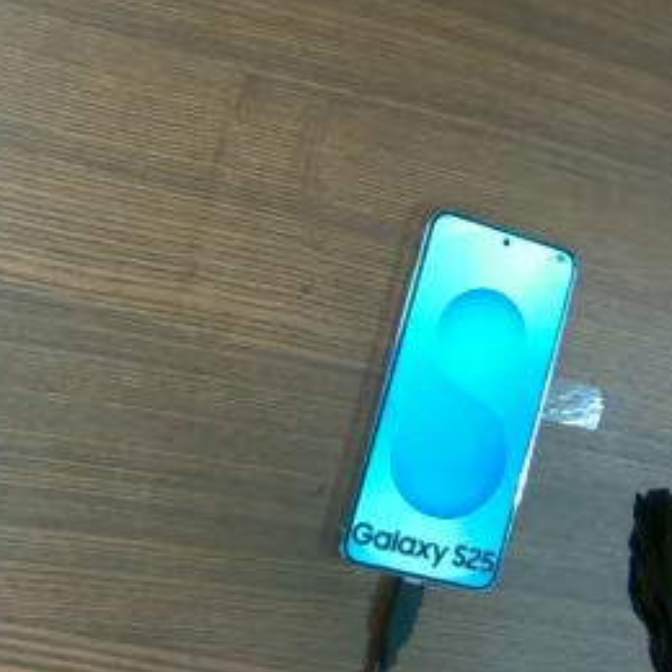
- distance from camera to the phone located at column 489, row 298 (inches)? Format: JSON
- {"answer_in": 13.6}
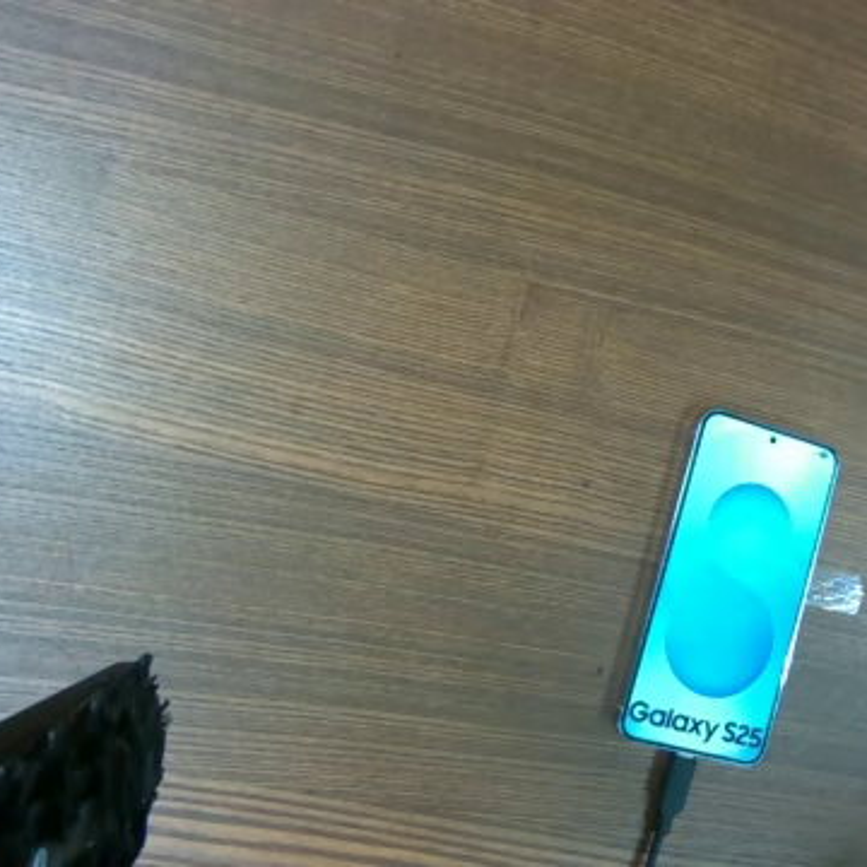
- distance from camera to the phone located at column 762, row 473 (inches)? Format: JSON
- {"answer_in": 13.6}
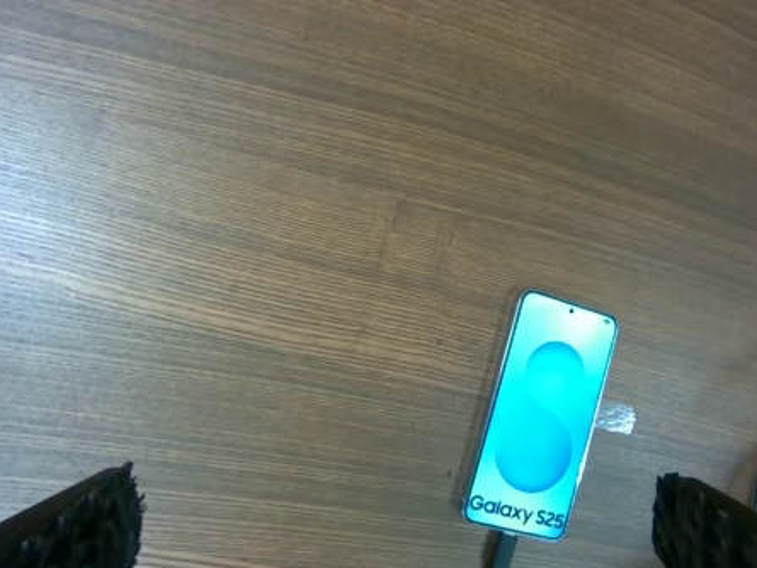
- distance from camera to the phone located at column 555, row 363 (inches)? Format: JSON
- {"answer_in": 13.6}
